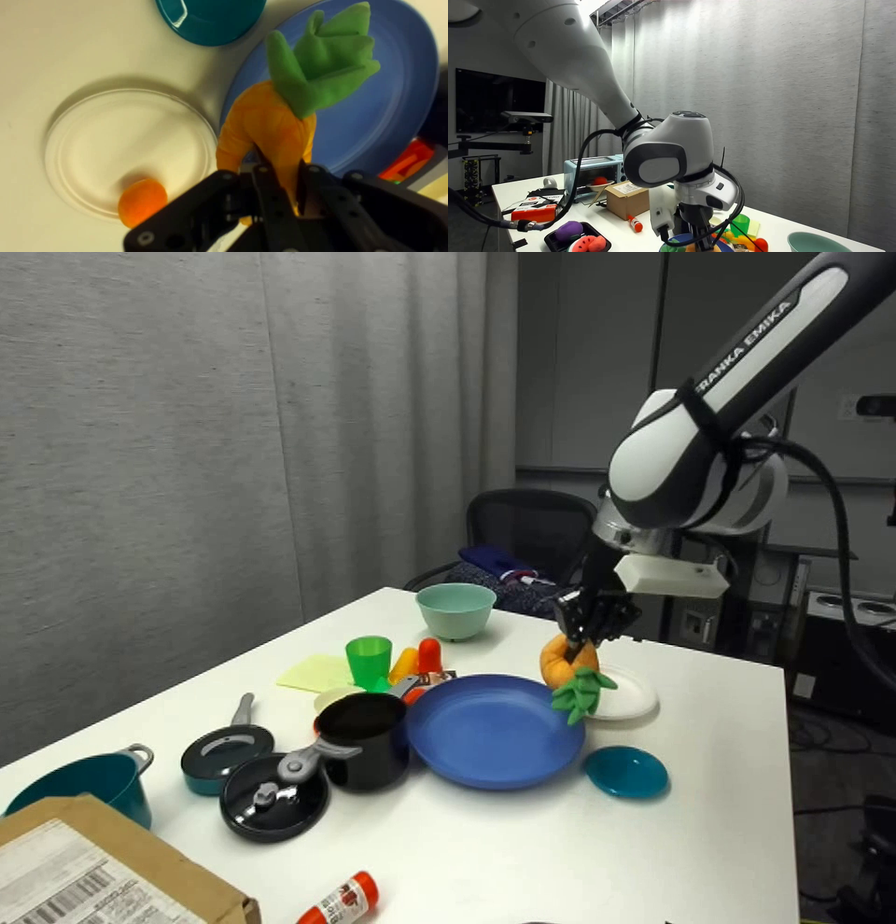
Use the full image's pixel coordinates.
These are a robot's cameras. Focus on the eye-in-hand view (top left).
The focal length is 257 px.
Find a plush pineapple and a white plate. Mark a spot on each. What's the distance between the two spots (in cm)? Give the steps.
Plush pineapple: at (258, 115), depth ~ 13.9 cm
White plate: at (115, 136), depth ~ 26.9 cm
Offset across the image ~ 13.4 cm
Depth offset = 26.9 - 13.9 = 13.0 cm
Distance = sqrt(offset across the image**2 + depth offset**2) = sqrt(13.4**2 + 13.0**2) = 18.7 cm
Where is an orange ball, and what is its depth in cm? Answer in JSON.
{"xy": [141, 201], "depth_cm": 27.6}
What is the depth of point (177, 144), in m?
0.290
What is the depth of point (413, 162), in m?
0.340
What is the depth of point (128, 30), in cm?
22.5
